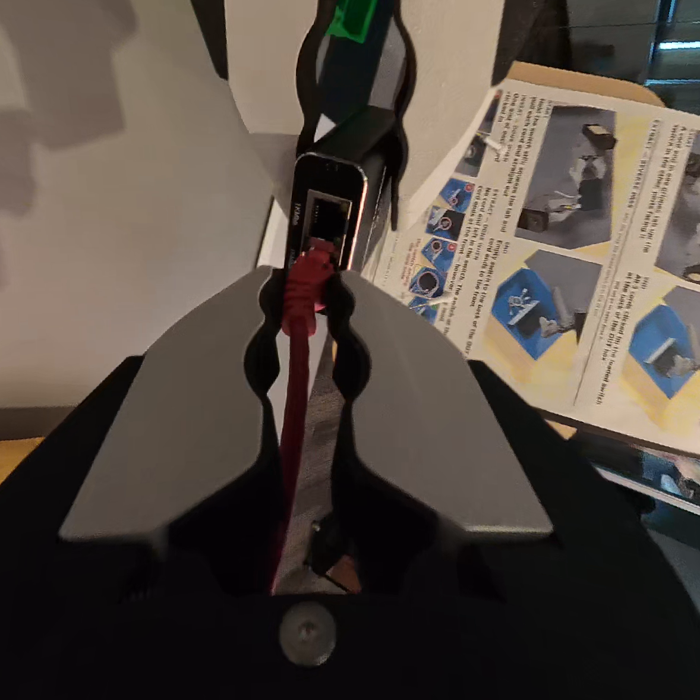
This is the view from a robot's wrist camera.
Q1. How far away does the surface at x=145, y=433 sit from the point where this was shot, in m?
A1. 0.078 m.

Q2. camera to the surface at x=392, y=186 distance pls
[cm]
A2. 15.4 cm.

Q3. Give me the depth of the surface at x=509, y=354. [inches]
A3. 17.9 in.

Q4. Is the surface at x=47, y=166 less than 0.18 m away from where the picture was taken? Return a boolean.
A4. False

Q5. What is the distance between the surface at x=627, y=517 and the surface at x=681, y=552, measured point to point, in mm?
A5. 5152 mm.

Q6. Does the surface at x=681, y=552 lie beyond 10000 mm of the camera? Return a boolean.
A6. False

